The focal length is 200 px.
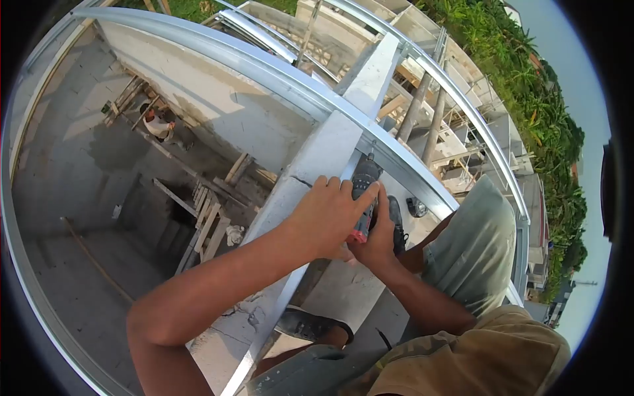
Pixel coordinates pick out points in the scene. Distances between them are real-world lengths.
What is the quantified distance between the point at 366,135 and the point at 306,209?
309 mm

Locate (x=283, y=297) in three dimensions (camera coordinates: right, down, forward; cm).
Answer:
(-4.3, 18.4, 31.9)

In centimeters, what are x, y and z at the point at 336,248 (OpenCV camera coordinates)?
(3.6, 7.1, 24.9)

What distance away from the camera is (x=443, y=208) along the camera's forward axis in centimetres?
51.8

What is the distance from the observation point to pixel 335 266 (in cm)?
59.8

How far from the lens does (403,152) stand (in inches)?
16.51

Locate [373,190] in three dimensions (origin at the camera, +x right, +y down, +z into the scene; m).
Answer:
(0.097, -0.003, 0.288)

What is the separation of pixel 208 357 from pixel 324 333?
366mm

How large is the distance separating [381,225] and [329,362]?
0.26 metres

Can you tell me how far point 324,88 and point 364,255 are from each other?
339 millimetres

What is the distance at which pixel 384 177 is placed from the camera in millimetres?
674

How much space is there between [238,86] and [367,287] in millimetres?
931

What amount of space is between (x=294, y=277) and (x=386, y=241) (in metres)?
0.17

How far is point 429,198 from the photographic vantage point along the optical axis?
1.670ft

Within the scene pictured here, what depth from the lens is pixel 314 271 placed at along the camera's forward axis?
630mm

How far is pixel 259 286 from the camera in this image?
192mm

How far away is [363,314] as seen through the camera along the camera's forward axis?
610 mm

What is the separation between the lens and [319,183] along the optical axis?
11.41 inches
